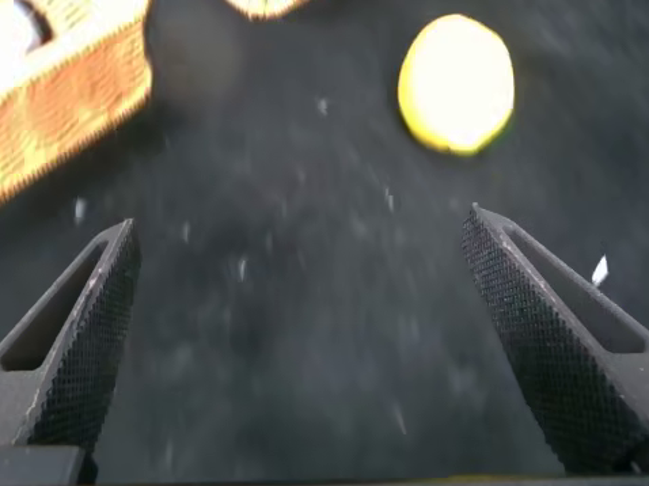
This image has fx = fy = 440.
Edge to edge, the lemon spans 72 millimeters.
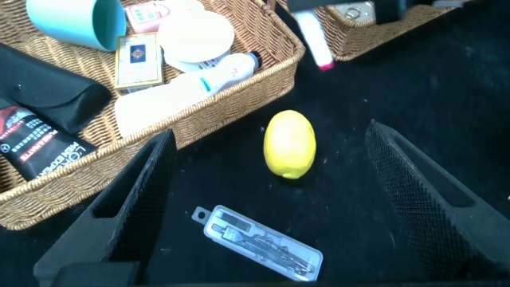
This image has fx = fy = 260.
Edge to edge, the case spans 36 millimeters.
